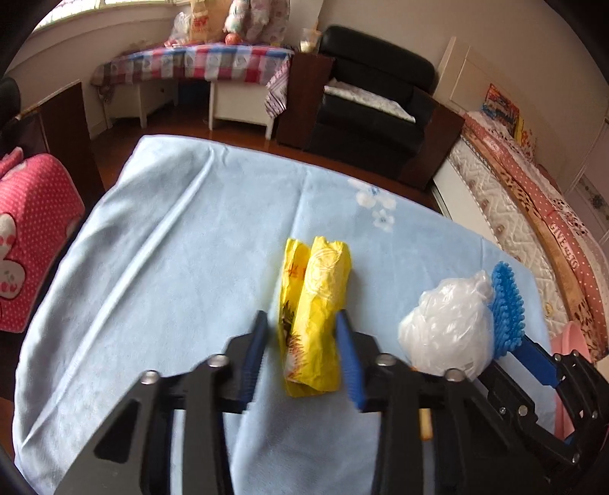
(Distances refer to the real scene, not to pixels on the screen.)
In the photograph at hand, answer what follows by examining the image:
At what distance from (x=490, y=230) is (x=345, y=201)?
2.938 ft

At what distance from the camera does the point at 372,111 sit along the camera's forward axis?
0.932 m

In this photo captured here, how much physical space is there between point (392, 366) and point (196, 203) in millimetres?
167

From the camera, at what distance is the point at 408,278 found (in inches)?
6.88

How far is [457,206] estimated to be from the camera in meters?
0.965

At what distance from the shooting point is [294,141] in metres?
1.149

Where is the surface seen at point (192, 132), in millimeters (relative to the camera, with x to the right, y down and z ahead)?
(-654, -744, 1129)

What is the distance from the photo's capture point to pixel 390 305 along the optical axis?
0.157m

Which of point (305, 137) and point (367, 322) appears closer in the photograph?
point (367, 322)

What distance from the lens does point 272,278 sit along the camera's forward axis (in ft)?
0.489

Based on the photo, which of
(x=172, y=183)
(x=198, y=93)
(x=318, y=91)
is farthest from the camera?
(x=198, y=93)

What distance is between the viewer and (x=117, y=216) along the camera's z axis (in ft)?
0.443

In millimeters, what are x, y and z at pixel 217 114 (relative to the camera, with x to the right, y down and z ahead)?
(-504, -846, 1125)

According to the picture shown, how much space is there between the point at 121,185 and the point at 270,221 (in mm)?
136

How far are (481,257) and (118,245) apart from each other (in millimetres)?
344

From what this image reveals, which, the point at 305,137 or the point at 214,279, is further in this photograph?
the point at 305,137

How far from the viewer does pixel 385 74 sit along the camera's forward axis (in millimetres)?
1099

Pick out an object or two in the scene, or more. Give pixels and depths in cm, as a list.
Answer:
- light blue blanket (160, 229): 14.6 cm
